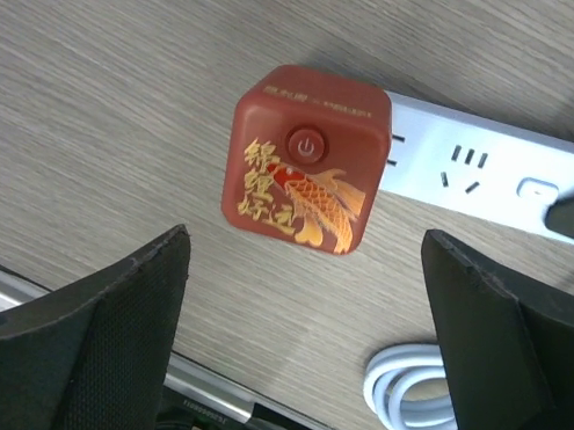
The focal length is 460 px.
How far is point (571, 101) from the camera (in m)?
0.233
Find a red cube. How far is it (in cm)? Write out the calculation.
Pixel: (309, 160)
Endpoints: (231, 137), (381, 176)
Span in pixels = sqrt((381 - 231)^2 + (176 - 137)^2) = 155 px
Physical span ≈ 5.5 cm
Depth = focal length * physical span / span in pixels = 460 * 5.5 / 155 = 16.3 cm
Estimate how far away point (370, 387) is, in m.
0.285
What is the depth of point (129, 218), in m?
0.276
